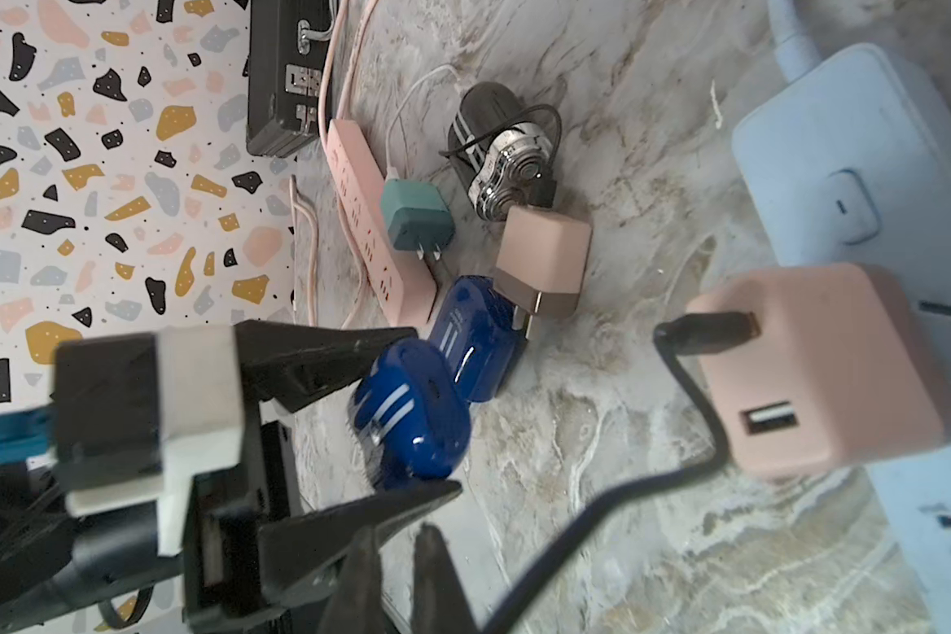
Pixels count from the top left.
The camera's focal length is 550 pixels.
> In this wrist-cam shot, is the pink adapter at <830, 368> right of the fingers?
yes
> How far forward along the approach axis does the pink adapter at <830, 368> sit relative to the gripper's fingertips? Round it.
approximately 1 inch
